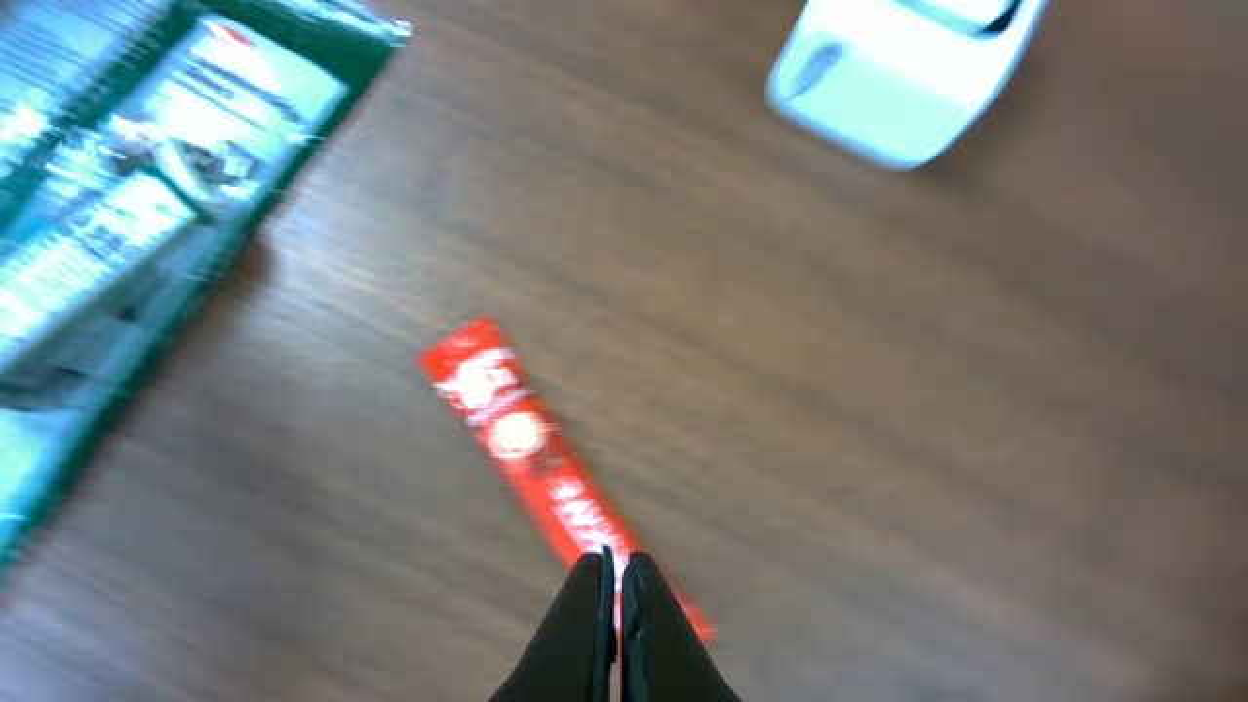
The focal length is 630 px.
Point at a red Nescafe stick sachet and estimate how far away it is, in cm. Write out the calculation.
Location: (470, 363)
Edge pixels: (513, 491), (572, 453)
Span in pixels = √((572 - 513)² + (491 - 453)²) = 70 px
Real span ≈ 2.8 cm
Distance = focal length × real span / span in pixels = 630 × 2.8 / 70 = 25.2 cm
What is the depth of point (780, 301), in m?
0.29
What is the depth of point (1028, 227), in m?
0.32
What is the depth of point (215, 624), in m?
0.23
